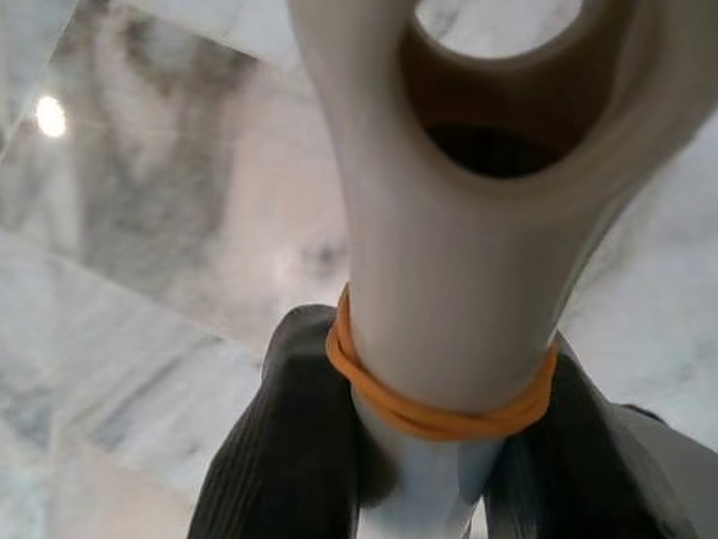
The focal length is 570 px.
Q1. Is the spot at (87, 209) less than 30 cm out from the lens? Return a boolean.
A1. False

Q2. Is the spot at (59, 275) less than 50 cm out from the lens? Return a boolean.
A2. False

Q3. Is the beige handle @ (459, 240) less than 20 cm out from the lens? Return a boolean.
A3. True

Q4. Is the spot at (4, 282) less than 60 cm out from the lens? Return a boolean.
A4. False

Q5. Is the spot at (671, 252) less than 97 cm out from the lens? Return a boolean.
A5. True

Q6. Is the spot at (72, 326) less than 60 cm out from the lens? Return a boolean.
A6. False

